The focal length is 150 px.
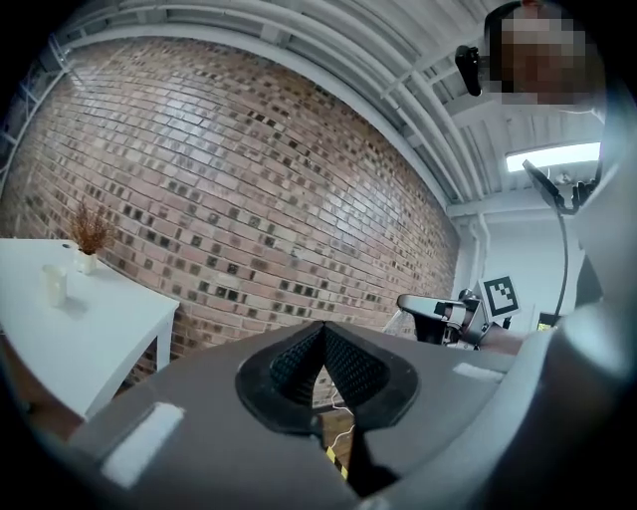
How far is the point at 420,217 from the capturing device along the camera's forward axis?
1332mm

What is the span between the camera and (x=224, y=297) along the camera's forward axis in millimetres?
612

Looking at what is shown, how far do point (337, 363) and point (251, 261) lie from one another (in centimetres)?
67.1

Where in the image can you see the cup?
[55, 284]

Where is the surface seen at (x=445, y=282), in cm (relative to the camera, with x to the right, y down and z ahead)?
(179.2, 43.7, 177.0)

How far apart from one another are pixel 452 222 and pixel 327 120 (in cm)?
226.8

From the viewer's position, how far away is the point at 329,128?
2.714ft

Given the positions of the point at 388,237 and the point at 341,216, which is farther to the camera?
the point at 388,237

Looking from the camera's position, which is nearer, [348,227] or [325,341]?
[325,341]

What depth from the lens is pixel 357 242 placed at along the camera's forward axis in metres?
0.95

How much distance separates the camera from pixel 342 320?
36.15 inches

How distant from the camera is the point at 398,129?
133.1 cm

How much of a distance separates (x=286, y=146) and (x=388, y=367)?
93.0 cm

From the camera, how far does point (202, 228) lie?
561mm

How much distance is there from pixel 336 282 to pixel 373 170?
85.2 centimetres

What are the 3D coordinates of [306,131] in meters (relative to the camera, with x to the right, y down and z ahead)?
(-0.085, -0.717, 0.756)

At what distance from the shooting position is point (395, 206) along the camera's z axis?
113.1 cm

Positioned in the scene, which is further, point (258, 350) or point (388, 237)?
point (388, 237)
